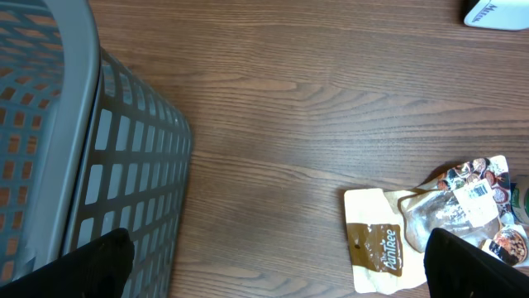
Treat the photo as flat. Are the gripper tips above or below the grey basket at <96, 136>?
below
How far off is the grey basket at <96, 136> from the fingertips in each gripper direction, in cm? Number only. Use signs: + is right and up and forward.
[-10.3, +0.8, +7.9]
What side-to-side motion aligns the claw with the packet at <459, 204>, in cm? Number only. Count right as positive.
+24.4
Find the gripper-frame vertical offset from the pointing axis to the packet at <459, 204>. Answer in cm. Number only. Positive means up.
-13.5
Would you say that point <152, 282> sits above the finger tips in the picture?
no
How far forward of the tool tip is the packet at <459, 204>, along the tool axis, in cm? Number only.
19.9
